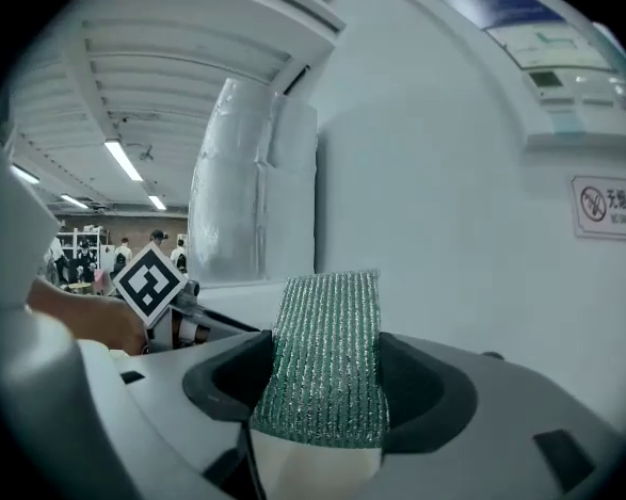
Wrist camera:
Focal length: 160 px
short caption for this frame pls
Gripper holding a green scrubbing pad
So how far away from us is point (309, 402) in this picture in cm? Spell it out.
Six centimetres
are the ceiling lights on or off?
On
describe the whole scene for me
A gripper with dark jaws holds a shiny green striped scrubbing pad in front of a pale wall or panel. A black-and-white square marker and part of an arm are on the left, with a tall silvery wrapped object behind. Further back is a workshop-like room with a few people under strip lights, and a no-smoking style sign is on the right.
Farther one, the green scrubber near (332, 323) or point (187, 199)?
Point (187, 199)
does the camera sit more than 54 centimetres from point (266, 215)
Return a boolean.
False
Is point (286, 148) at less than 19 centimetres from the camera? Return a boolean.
False
